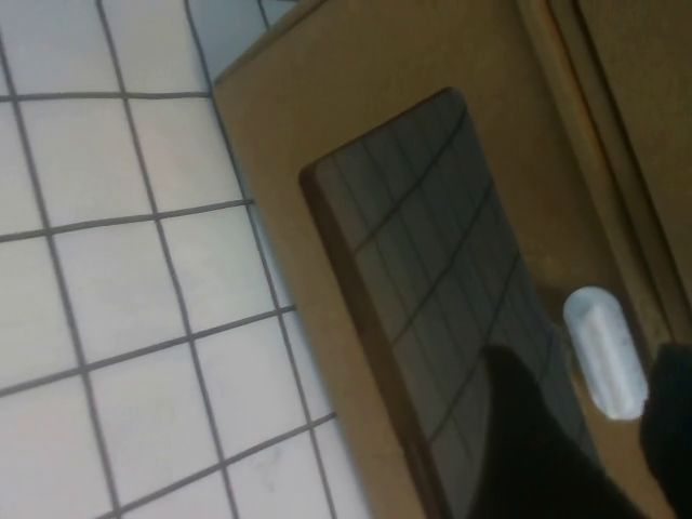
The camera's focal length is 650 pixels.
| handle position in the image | 606,351 |
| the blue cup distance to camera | not in view |
